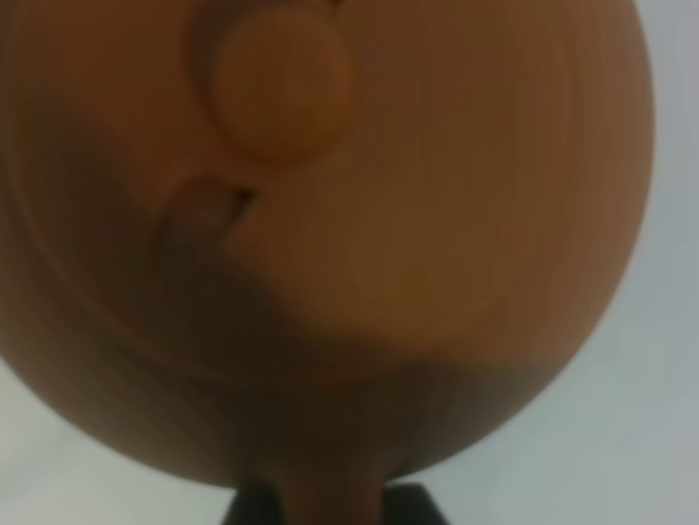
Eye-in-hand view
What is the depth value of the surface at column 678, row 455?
Roughly 29.0 centimetres
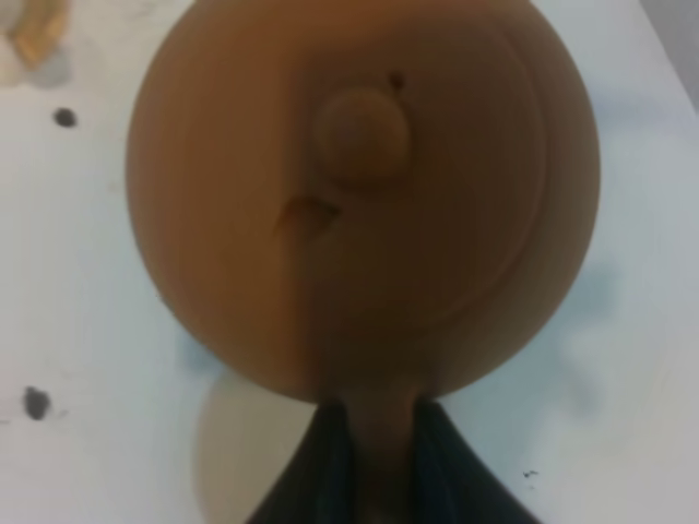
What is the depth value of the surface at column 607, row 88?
Roughly 32.9 centimetres
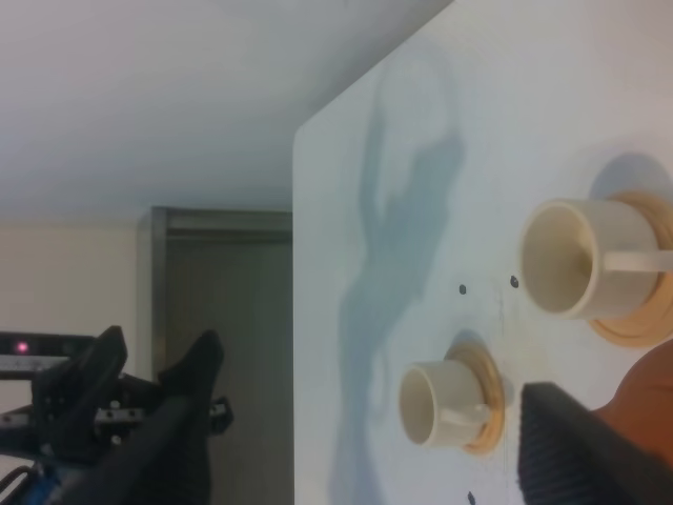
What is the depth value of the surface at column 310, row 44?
Roughly 56.3 centimetres
